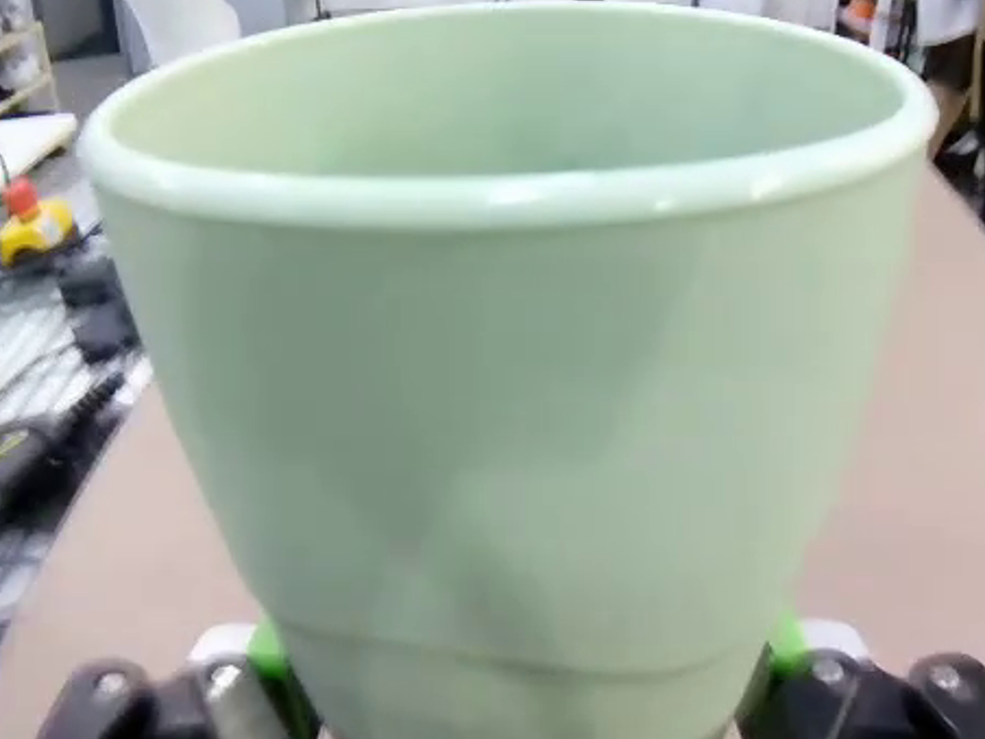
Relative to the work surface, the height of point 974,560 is 0 cm.
